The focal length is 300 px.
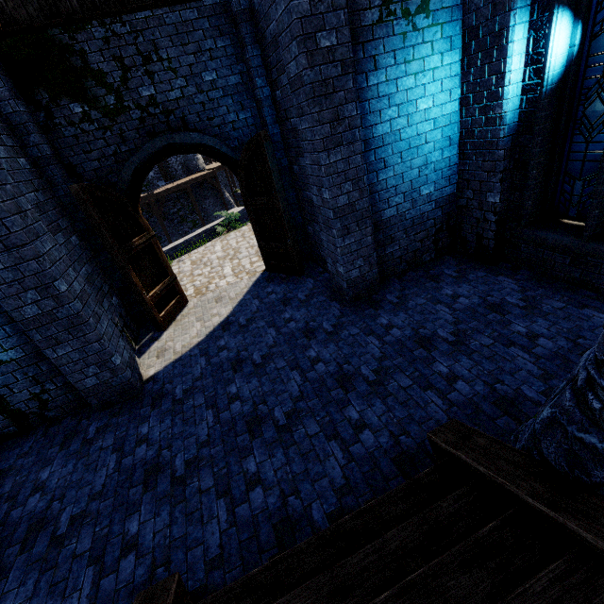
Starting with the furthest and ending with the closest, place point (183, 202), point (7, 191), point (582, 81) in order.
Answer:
point (183, 202)
point (582, 81)
point (7, 191)

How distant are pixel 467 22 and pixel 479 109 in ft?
4.31

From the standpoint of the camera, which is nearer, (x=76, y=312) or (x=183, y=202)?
(x=76, y=312)

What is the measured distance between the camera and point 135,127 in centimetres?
658

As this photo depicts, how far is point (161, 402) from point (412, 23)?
25.0 feet

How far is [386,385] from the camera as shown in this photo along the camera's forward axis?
445 cm

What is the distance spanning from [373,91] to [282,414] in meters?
5.49

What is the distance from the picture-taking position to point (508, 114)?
4988 mm

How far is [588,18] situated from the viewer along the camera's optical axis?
4.11 meters

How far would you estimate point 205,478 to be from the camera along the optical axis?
154 inches

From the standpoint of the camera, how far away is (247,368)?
18.1 feet

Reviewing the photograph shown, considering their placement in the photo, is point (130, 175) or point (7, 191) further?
point (130, 175)

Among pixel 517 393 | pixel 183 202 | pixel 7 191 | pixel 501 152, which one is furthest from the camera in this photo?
pixel 183 202

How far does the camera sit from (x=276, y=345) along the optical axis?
588cm

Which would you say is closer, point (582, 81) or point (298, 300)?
point (582, 81)

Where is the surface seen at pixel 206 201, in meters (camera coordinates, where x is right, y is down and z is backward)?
(-9.61, -10.09, -30.31)

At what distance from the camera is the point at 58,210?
19.9 feet

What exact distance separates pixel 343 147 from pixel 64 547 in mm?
6682

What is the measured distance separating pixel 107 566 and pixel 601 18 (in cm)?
905

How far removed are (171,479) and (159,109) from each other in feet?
23.6

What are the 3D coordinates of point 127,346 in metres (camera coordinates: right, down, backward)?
(-3.39, 0.87, -5.88)

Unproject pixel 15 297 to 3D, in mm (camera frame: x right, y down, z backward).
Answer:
(-4083, -61, -4305)

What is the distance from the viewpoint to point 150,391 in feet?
18.5
